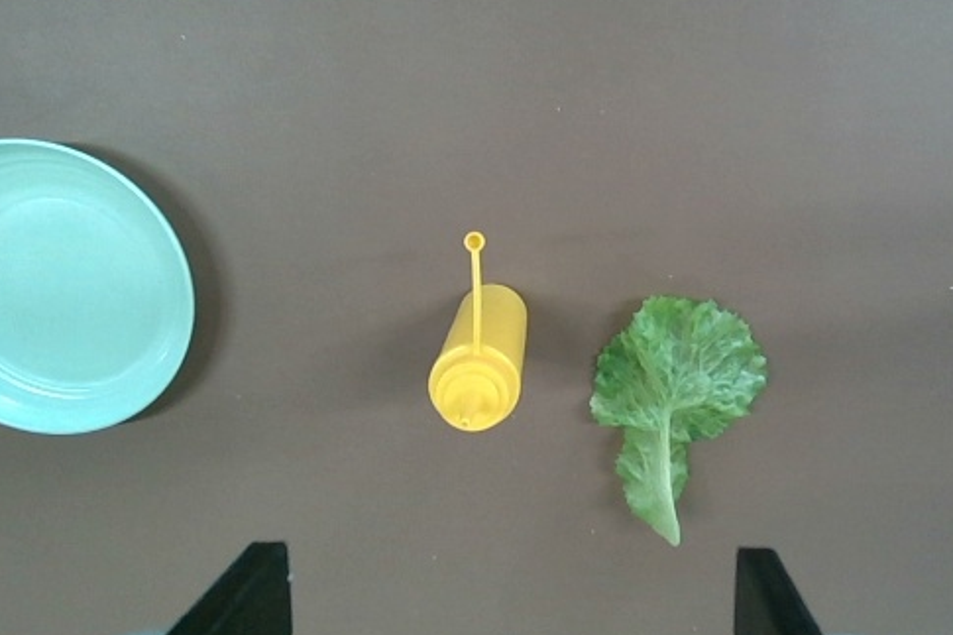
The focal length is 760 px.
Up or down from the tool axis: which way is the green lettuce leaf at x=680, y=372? You'd move down.
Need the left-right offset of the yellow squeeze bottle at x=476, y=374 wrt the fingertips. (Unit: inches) Should be 1.4 inches to the left.
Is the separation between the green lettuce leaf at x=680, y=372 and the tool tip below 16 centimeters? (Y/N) N
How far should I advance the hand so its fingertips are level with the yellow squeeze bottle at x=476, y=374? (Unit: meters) 0.220 meters along the approach axis.
